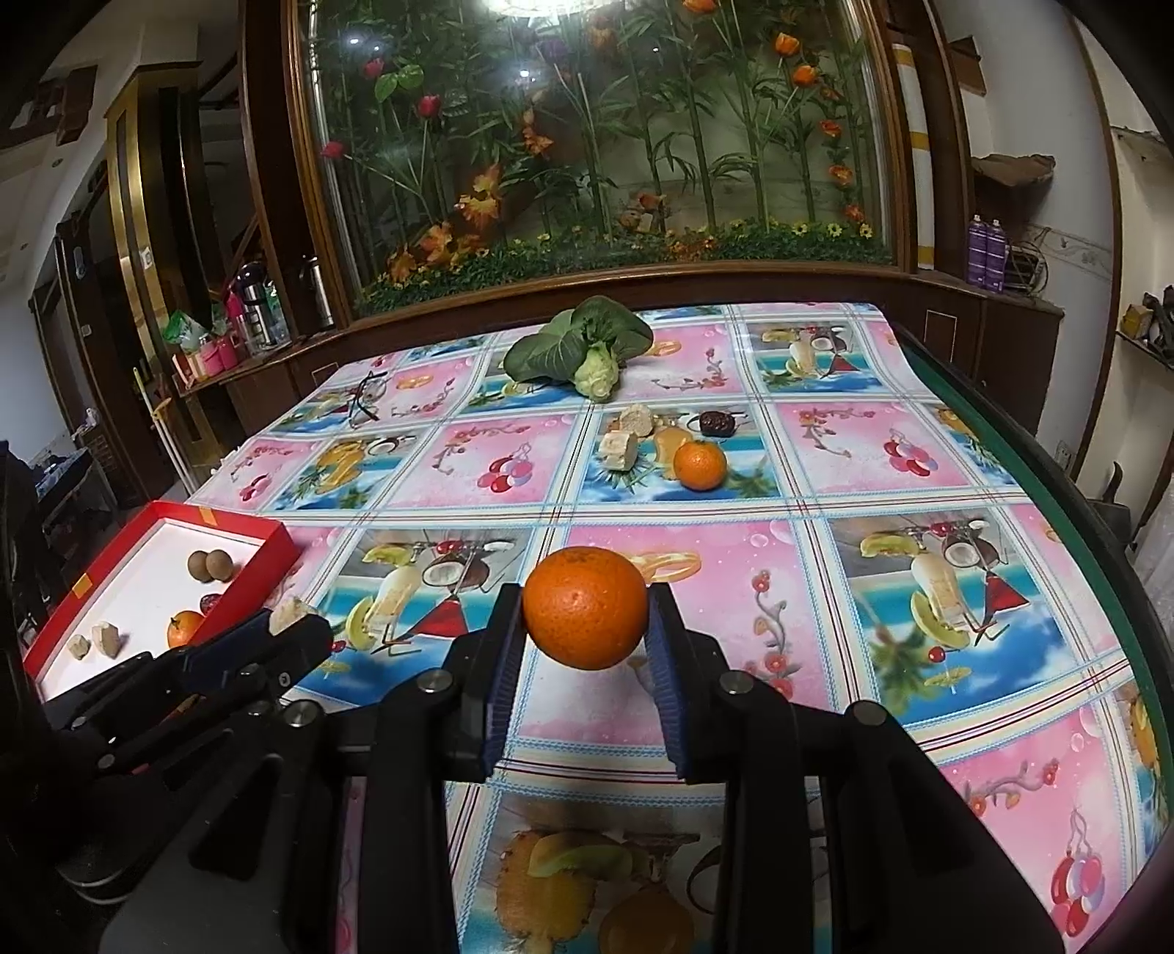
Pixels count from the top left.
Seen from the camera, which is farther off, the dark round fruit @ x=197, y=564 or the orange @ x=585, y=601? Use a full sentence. Of the dark round fruit @ x=197, y=564 and the orange @ x=585, y=601, the camera is farther from the dark round fruit.
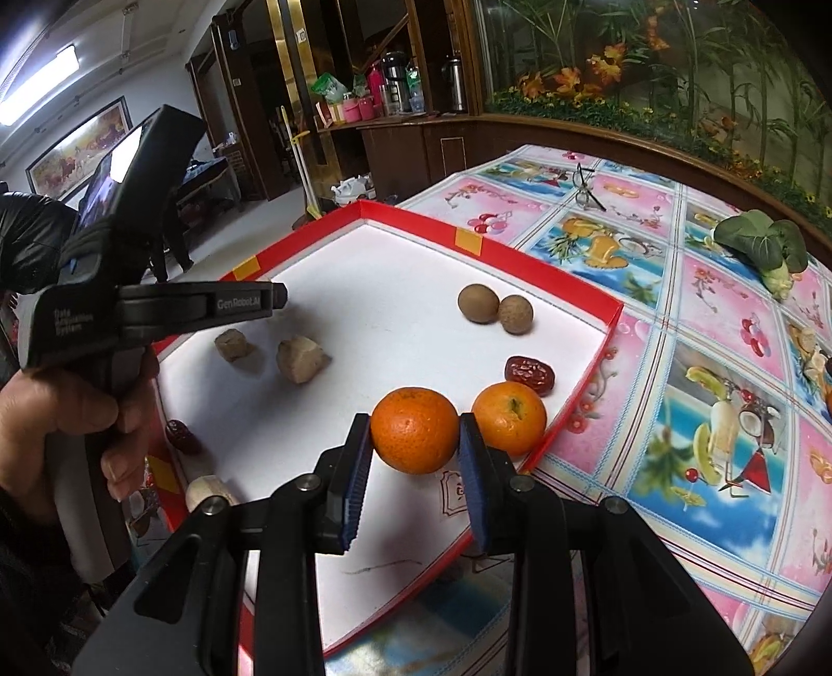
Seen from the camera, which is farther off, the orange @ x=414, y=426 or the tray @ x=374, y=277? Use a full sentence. Of the orange @ x=414, y=426 and the tray @ x=374, y=277, the camera is farther from the tray.
